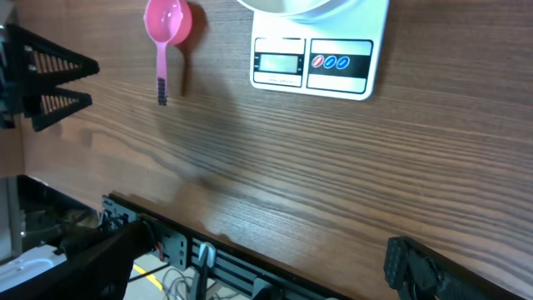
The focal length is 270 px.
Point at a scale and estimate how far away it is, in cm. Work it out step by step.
Location: (315, 58)
Opposite edges: (251, 35), (379, 51)
Span in pixels = sqrt((379 - 251)**2 + (51 - 35)**2) = 129 px
True span ~ 15.1 cm
Distance = focal length * true span / span in pixels = 270 * 15.1 / 129 = 31.6 cm
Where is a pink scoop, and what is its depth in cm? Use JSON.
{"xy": [167, 15], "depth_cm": 41.2}
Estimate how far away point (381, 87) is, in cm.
29.5
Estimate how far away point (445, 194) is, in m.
0.280
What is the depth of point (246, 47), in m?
0.366
